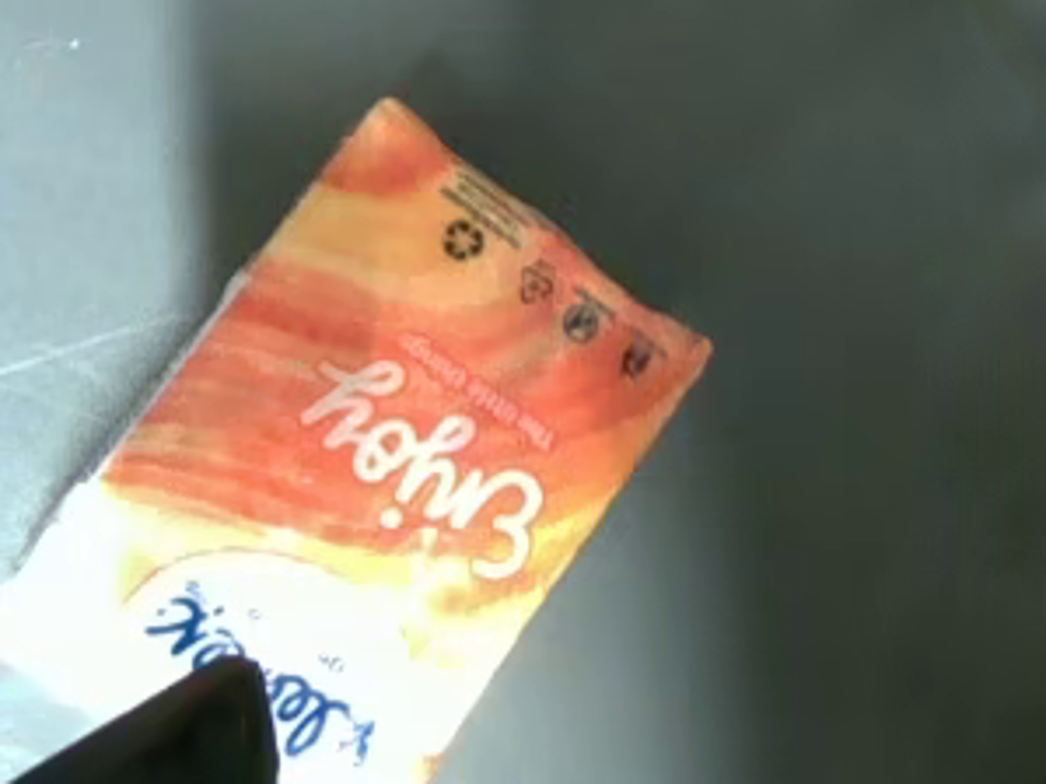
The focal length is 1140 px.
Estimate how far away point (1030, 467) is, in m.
0.183
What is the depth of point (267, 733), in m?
0.101
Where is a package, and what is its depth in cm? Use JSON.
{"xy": [327, 523], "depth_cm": 13.9}
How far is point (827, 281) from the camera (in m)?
0.171
